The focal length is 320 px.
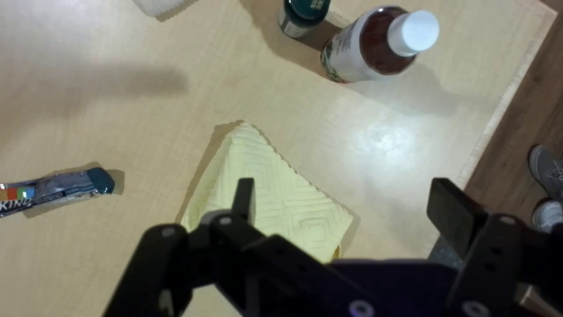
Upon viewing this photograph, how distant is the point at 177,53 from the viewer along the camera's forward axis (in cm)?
42.4

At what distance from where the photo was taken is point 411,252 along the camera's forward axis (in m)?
0.505

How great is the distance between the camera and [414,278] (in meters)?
0.090

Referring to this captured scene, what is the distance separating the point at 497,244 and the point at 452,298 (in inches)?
1.31

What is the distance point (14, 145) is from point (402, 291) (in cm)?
52.0

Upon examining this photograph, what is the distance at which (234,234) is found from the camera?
0.108 m

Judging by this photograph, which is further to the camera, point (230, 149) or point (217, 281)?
point (230, 149)

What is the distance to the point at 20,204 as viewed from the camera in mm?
416

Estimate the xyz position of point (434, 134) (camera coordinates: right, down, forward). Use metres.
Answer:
(0.223, -0.036, 0.476)

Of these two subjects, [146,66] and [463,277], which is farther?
[146,66]

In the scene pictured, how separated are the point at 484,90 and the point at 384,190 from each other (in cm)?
20.4

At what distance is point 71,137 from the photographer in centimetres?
43.2

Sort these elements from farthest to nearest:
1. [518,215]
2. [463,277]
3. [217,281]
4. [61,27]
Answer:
[518,215]
[61,27]
[217,281]
[463,277]

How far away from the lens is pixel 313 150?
0.466 m

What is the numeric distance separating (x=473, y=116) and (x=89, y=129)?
0.540 meters

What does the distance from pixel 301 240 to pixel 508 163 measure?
1.303 m

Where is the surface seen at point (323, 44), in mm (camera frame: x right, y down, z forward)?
(54, -156, 438)

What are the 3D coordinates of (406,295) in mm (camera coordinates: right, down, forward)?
(32, 35, 84)

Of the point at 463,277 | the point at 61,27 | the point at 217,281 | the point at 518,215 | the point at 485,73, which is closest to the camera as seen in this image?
the point at 463,277

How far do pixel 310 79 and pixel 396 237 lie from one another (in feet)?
0.897

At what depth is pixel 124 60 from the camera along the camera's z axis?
42.0cm

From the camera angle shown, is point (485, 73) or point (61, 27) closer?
point (61, 27)

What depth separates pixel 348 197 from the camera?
48.3cm
